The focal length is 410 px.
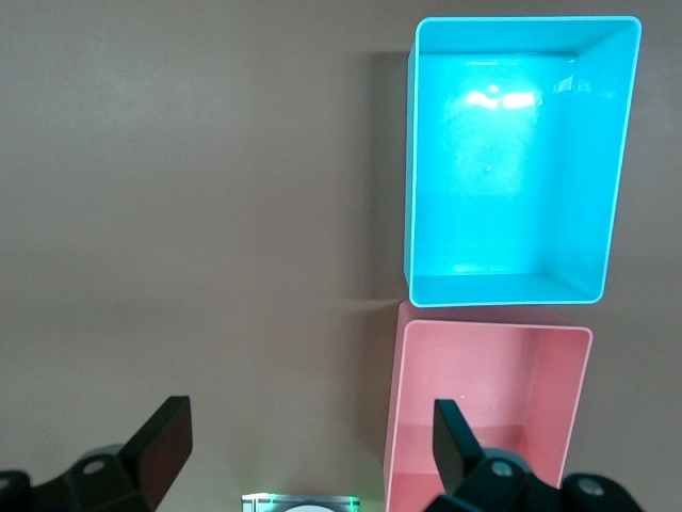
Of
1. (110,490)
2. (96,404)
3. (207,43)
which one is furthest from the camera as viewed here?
(96,404)

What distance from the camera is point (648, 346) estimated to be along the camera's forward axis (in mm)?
575

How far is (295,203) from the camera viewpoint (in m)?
0.531

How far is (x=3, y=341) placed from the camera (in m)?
0.571

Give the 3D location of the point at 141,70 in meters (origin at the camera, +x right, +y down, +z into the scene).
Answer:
(-0.244, -0.225, 0.493)

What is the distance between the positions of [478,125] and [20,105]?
0.566 meters

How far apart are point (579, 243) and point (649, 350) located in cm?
22.4

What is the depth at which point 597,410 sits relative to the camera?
1.967ft

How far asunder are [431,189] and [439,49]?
163 millimetres

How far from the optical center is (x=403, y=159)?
1.716 feet

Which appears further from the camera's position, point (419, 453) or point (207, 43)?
point (419, 453)

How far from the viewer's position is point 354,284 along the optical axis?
559 mm

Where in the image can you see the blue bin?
(410, 160)

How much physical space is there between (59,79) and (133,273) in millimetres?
251

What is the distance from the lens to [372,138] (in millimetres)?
514

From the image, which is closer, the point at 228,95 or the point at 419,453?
the point at 228,95

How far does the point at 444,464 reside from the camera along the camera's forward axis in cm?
12.9

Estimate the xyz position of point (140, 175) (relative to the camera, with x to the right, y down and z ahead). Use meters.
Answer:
(-0.258, -0.104, 0.520)
